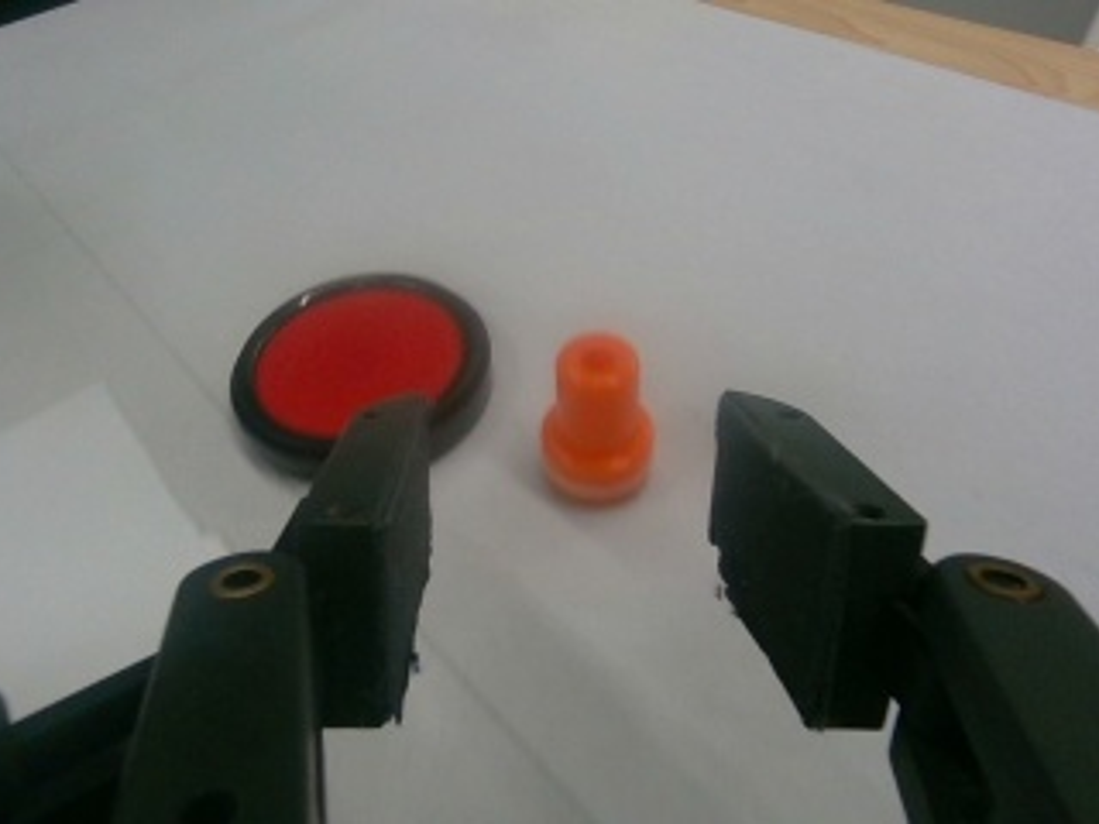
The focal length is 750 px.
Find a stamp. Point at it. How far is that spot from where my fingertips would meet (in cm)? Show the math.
Where the fingertips would meet: pixel (565, 454), depth ≈ 11.2 cm
Stamp: pixel (595, 420), depth ≈ 16.7 cm
Ahead = object depth - fingertip depth = 16.7 - 11.2 = 5.5 cm
Right of the fingertips ≈ 1.1 cm
Down from the fingertips ≈ -0.4 cm
Total distance = √(ahead² + right² + down²) = √(5.5² + 1.1² + (-0.4)²) = 5.6 cm
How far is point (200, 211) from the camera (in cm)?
27.7
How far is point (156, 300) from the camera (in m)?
0.244
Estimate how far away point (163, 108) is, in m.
0.337
